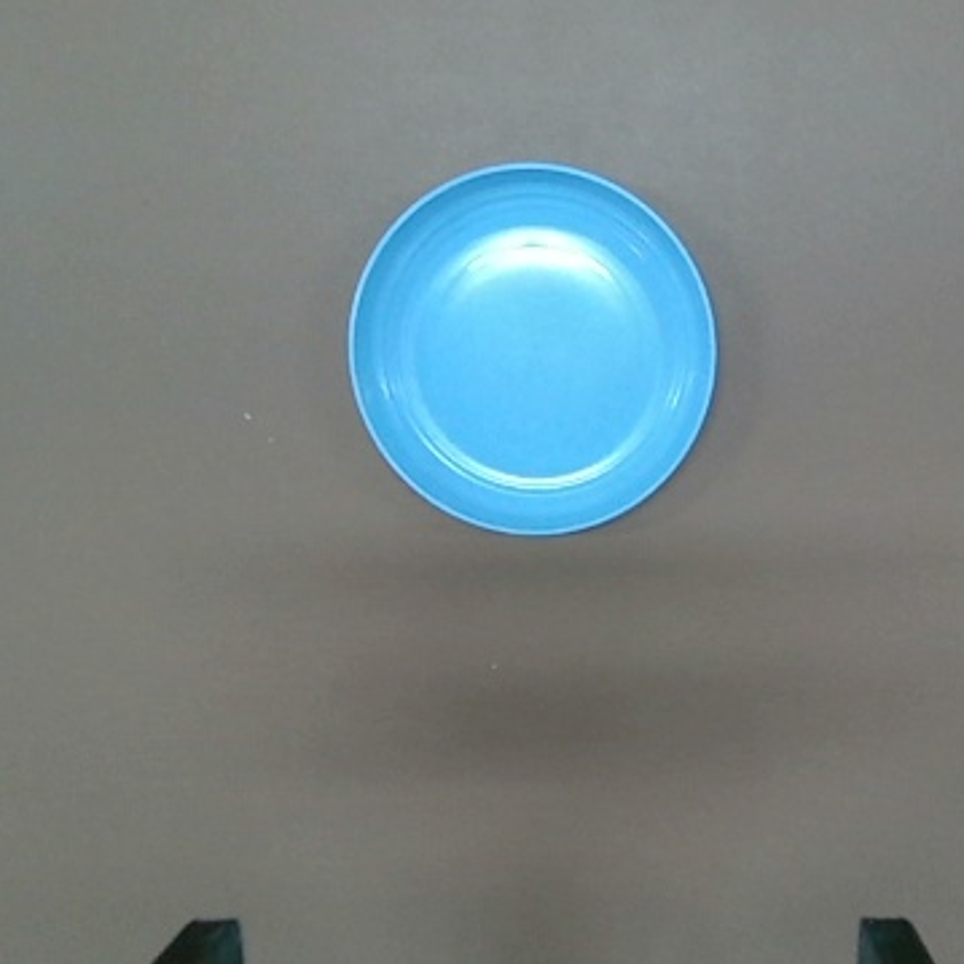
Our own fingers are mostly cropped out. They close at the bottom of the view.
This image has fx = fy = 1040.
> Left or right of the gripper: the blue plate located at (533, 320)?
Left.
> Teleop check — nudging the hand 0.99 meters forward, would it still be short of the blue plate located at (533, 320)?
no
